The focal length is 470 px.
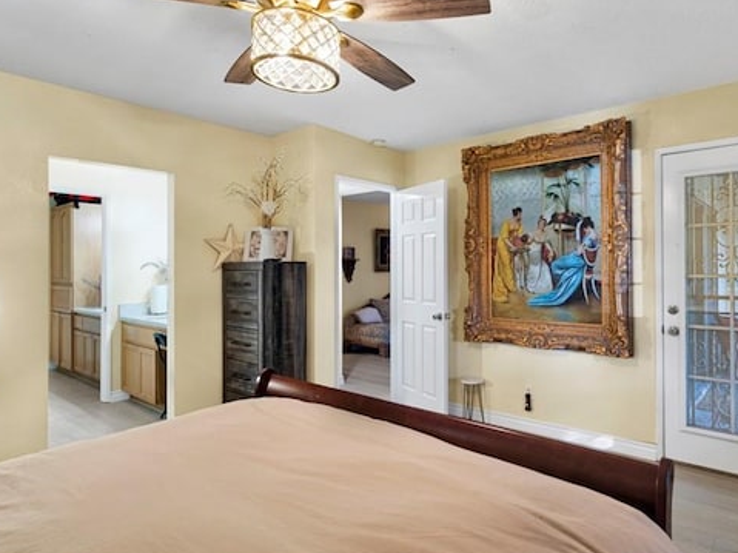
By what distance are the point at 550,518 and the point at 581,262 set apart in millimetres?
2677

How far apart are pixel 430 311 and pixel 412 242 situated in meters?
0.68

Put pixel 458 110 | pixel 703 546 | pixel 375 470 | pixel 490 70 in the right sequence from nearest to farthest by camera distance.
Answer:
pixel 375 470 < pixel 703 546 < pixel 490 70 < pixel 458 110

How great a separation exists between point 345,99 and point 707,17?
206 cm

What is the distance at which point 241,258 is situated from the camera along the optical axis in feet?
12.9

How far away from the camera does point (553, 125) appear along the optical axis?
11.6 feet

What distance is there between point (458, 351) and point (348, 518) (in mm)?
3248

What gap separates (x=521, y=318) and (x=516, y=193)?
1.01m

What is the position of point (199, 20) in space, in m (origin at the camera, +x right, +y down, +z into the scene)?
(-0.78, -1.20, 2.20)

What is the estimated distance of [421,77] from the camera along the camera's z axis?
2785 mm

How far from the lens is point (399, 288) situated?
4334 mm

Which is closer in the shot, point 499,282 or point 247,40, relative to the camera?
point 247,40

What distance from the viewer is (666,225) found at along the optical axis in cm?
302

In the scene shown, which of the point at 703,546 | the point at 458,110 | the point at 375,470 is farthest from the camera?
the point at 458,110

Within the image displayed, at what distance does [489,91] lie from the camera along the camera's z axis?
2.98 metres

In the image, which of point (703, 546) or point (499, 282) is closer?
point (703, 546)

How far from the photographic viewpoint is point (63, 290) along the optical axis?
19.3 ft

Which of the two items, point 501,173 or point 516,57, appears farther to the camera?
point 501,173

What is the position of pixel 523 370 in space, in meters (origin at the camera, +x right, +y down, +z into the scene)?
(1.26, 0.76, 3.74)

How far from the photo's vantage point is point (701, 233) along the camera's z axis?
9.54ft

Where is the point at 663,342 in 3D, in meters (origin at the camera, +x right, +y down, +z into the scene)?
(2.00, 0.45, 3.04)

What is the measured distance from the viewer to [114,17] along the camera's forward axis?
7.17ft

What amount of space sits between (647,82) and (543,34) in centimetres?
104
